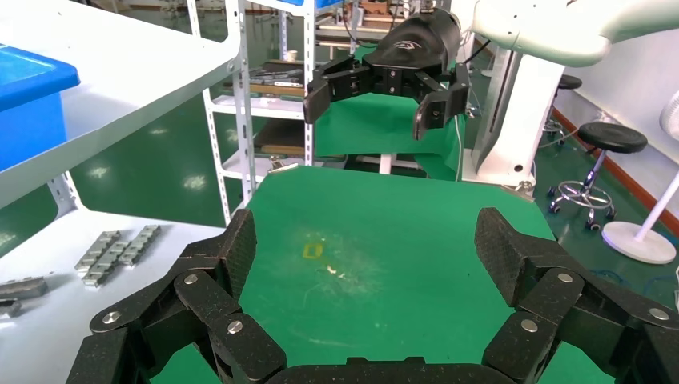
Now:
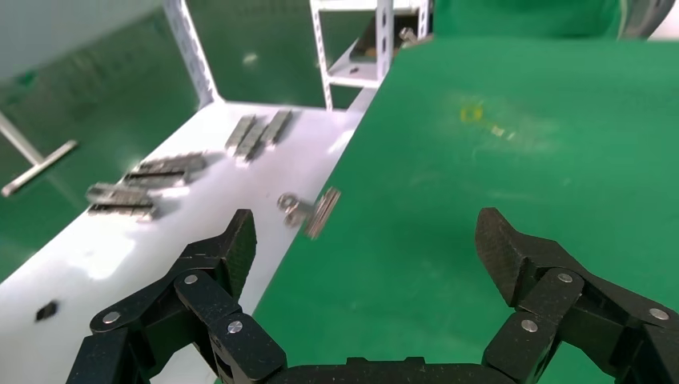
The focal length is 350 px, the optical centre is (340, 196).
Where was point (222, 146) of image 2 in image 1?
[71, 267]
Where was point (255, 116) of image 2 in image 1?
[118, 232]
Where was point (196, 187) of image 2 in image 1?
[29, 318]
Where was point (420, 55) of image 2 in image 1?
[282, 183]
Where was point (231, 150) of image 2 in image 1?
[82, 272]
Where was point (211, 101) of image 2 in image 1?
[74, 208]
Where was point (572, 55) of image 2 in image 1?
[404, 193]
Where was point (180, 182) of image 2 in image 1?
[6, 314]
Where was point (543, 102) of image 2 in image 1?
[374, 239]
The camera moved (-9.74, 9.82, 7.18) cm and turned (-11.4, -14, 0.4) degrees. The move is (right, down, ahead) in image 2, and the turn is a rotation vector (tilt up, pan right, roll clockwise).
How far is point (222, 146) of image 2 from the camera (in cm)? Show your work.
Match in image 1: (71, 267)
Lens distortion: small
With the camera's turn undone = (71, 267) rotated by (11.4, 14, -0.4) degrees = (191, 193)
Disparity in y = 193 - 146 = 47 px
Pixels from centre = 193 - 196 = -3 px
Depth = (focal length * move down - pixels from centre * move ahead) / disparity = (350 * 9.82 - (-3) * 7.18) / 47 = (3437 - (-21.54)) / 47 = 3458.54 / 47 = 73.6 cm
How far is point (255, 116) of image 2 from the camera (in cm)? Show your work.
Match in image 1: (118, 232)
Lens distortion: small
With the camera's turn undone = (118, 232) rotated by (11.4, 14, -0.4) degrees = (224, 163)
Disparity in y = 163 - 116 = 47 px
Pixels from centre = 163 - 196 = -33 px
Depth = (focal length * move down - pixels from centre * move ahead) / disparity = (350 * 9.82 - (-33) * 7.18) / 47 = (3437 - (-236.94)) / 47 = 3673.94 / 47 = 78.2 cm
